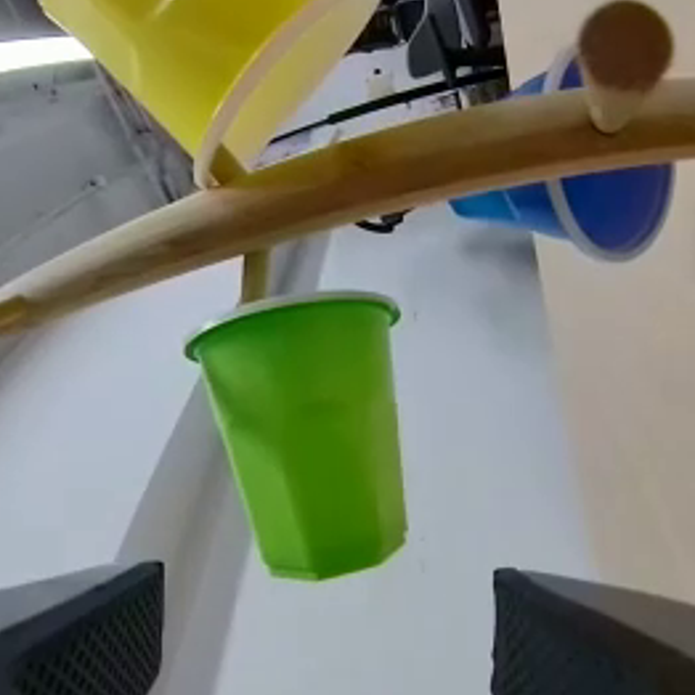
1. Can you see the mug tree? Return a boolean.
true
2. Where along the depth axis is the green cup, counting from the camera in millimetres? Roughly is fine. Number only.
103
